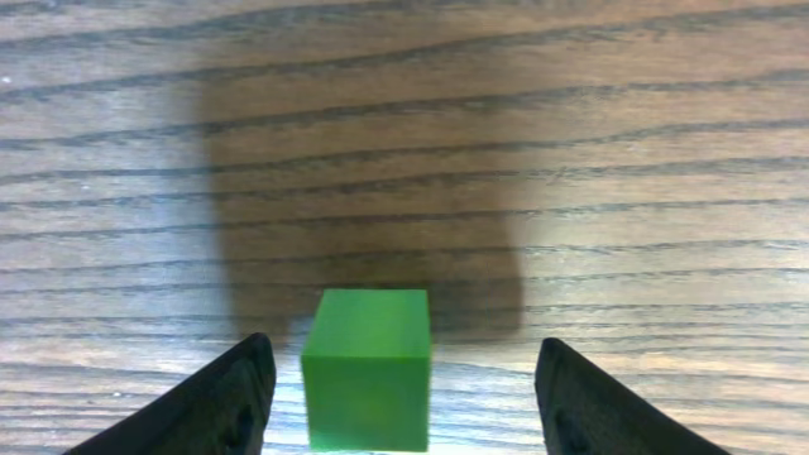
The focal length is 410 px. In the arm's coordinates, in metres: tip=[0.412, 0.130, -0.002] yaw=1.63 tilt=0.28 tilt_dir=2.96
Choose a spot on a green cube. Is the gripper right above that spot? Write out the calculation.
Green cube: at (369, 368)
Going straight down, the gripper lands at: (406, 354)
Error right in the image ≈ -0.008 m
Error up in the image ≈ 0.007 m (measured parallel to the ground, though from here the point appears below the landing spot)
Image right, in the arm's axes = (cos(yaw), sin(yaw)) = (cos(1.63), sin(1.63)) = (-0.059, 0.998)
Image up, in the arm's axes = (-sin(yaw), cos(yaw)) = (-0.998, -0.059)
Move = error right · image right + error up · image up = -0.008 · (-0.059, 0.998) + 0.007 · (-0.998, -0.059) = (-0.007, -0.008) m
Target = tip + move = (0.412, 0.130) + (-0.007, -0.008) = (0.405, 0.122) m
Length of the move = √((-0.007)² + (-0.008)²) = 0.011 m
Lined up (within 0.02 m)? 0.011 < 0.02, so yes
